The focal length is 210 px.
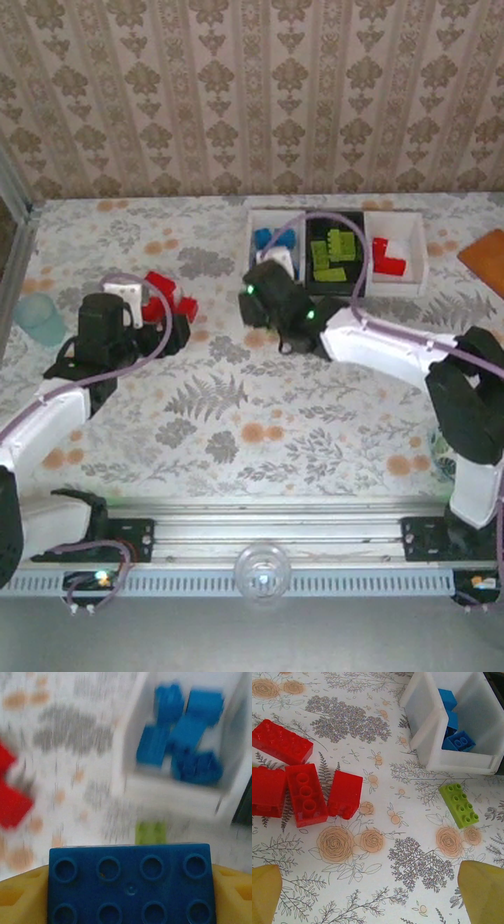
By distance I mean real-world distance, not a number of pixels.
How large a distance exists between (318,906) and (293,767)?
141 mm

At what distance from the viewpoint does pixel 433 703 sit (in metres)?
0.267

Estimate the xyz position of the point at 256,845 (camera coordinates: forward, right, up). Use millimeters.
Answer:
(189, -118, -46)

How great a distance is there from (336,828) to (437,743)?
165mm

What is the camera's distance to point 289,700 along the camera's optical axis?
28.1cm

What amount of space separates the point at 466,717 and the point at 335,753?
242 mm

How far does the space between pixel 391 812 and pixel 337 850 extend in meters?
0.082

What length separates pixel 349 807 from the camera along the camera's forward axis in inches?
8.26

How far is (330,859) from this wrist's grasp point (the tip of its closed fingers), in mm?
127

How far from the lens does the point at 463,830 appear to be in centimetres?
28.7

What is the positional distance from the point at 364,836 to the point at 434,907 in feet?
0.355

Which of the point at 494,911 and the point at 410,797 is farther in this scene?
the point at 410,797

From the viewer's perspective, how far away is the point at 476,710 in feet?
1.127

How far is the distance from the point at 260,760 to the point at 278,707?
9.0cm

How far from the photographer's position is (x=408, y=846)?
24.7 centimetres

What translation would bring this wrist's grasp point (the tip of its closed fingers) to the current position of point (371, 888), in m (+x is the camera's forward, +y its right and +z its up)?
(0.117, -0.002, -0.060)

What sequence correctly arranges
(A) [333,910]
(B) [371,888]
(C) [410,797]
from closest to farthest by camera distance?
(A) [333,910]
(B) [371,888]
(C) [410,797]

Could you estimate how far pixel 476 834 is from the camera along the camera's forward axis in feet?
0.960

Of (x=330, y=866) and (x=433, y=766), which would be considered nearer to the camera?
(x=330, y=866)

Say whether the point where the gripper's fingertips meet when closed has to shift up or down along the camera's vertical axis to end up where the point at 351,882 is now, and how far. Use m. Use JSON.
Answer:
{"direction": "down", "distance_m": 0.052}

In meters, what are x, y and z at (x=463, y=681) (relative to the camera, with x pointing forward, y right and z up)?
(0.363, 0.148, 0.203)

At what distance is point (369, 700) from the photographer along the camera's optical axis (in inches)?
13.34

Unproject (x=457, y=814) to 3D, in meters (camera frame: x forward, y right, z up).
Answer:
(0.284, 0.108, -0.022)

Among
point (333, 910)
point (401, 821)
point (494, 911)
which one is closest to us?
point (494, 911)

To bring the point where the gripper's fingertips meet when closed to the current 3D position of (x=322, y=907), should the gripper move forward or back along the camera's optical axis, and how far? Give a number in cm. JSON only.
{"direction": "forward", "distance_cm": 9.4}

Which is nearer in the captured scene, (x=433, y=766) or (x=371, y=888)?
(x=371, y=888)

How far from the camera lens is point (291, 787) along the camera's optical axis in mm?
203
